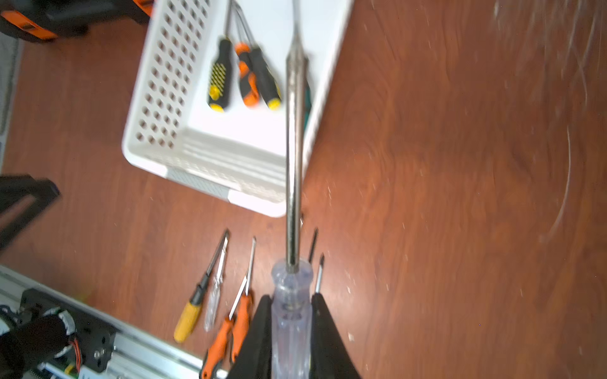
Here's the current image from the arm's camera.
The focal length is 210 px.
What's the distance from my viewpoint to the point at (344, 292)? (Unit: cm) Estimated at 27.4 cm.
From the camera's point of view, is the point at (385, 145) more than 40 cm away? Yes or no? no
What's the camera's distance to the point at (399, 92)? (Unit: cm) 26.2 cm from the camera.
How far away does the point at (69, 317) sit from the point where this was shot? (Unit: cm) It's 35.1 cm away.
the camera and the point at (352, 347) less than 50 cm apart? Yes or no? yes
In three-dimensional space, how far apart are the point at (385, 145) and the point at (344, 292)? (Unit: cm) They're about 18.2 cm apart.
